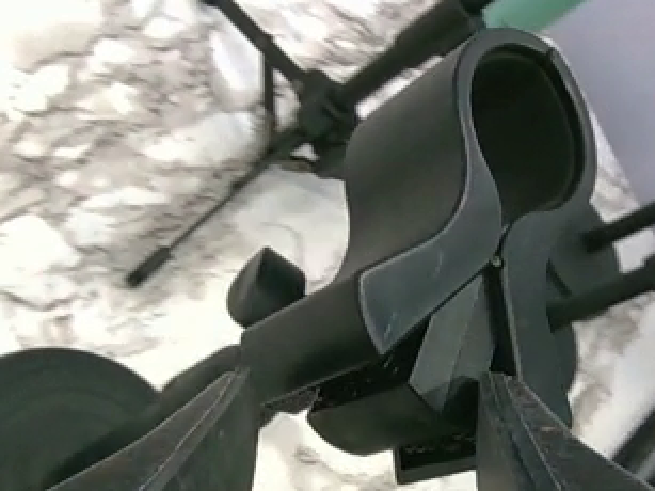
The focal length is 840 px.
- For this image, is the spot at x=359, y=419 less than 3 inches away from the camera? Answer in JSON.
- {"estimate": false}
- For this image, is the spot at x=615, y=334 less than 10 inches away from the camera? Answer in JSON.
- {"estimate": false}
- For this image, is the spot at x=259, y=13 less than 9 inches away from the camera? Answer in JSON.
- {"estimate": false}
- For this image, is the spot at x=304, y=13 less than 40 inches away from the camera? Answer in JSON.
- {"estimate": true}
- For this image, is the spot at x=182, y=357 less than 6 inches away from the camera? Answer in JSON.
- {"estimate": false}
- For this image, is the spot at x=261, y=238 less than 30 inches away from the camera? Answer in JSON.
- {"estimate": true}
